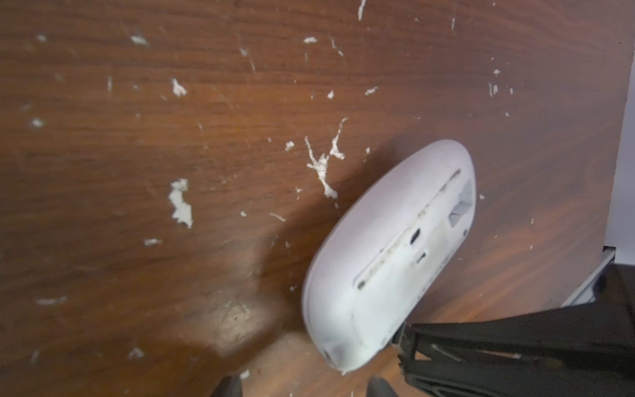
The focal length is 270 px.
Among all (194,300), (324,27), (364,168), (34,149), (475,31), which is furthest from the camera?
(475,31)

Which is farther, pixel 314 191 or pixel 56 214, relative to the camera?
pixel 314 191

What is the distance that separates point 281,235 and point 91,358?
0.237 feet

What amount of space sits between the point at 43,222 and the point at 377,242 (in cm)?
10.4

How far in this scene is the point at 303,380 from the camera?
128 mm

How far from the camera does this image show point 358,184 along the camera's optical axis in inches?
5.32

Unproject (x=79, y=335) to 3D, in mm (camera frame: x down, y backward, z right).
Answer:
(38, -75, -71)

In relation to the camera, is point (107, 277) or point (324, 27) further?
point (324, 27)

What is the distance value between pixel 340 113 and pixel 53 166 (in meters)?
0.101

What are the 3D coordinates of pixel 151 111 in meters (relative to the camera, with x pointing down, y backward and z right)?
(-0.025, -0.083, -0.051)

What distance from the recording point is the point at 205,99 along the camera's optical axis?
0.092 meters

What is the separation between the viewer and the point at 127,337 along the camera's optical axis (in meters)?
0.082

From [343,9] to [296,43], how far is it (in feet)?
0.094

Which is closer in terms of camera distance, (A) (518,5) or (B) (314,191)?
(B) (314,191)

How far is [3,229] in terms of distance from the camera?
0.215 ft

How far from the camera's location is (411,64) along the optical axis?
150 mm

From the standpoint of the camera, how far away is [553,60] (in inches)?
10.00

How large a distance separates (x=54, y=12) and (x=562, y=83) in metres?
0.357

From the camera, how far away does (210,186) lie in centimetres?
9.4

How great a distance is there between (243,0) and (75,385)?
0.416 ft

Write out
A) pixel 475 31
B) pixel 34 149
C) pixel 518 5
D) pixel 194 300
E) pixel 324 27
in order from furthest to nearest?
pixel 518 5
pixel 475 31
pixel 324 27
pixel 194 300
pixel 34 149

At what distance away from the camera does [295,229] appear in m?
0.116

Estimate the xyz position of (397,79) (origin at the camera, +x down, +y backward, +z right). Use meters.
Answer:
(-0.055, -0.145, 0.039)
